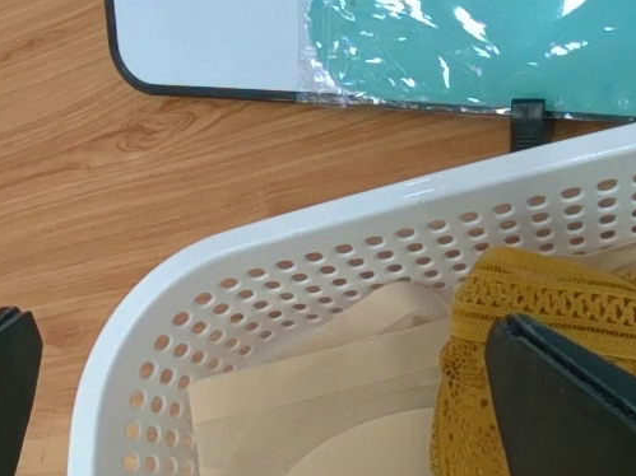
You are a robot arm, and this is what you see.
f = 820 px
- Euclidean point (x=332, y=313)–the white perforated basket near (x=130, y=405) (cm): 9.2
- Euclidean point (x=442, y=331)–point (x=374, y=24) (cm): 13.4
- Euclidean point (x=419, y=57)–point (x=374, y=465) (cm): 16.6
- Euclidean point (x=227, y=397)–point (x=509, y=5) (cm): 18.7
